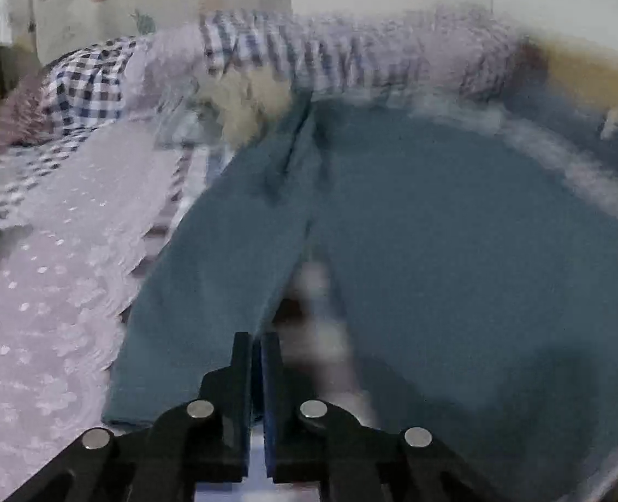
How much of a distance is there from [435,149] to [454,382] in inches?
16.00

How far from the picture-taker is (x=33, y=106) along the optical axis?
0.58 m

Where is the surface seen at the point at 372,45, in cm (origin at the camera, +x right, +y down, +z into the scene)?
(20.4, -58.2, 82.3)

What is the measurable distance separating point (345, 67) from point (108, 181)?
0.71m

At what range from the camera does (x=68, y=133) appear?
632 millimetres

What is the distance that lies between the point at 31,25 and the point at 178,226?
144.6 cm

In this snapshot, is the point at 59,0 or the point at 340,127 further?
the point at 59,0

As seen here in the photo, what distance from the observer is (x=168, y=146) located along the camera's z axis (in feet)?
1.68

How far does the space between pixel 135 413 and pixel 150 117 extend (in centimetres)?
72.2

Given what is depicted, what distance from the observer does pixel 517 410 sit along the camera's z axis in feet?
0.52

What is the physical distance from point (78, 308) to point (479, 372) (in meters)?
0.27

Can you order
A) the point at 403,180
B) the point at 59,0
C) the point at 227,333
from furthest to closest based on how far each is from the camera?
1. the point at 59,0
2. the point at 403,180
3. the point at 227,333

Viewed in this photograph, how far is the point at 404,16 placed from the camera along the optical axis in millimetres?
1111

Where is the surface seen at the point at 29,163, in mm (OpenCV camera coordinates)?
(-555, -185, 489)

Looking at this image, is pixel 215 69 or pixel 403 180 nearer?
pixel 403 180

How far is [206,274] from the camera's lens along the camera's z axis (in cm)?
22.2

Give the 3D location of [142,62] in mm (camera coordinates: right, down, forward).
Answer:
(-406, -492, 684)

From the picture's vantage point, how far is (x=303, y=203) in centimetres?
31.8

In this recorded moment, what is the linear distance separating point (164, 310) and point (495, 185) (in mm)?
432

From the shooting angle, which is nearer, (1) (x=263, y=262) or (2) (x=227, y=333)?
(2) (x=227, y=333)

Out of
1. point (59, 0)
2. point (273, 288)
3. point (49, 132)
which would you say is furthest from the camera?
point (59, 0)

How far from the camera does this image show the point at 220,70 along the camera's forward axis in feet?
2.44

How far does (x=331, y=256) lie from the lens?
0.849ft
